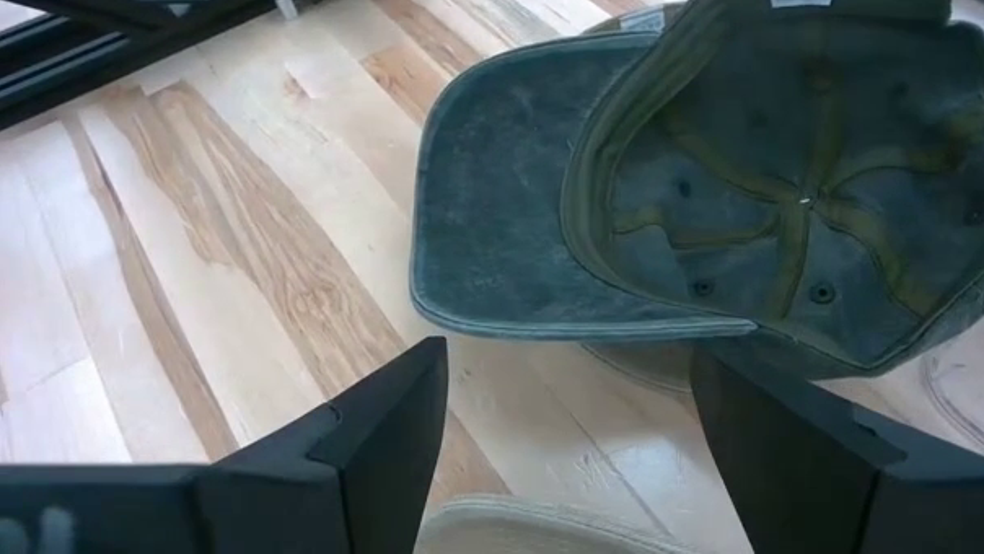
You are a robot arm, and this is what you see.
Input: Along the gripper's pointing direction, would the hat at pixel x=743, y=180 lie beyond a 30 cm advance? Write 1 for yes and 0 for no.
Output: 0
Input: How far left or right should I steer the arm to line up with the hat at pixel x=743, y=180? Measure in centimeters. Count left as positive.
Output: -11.7
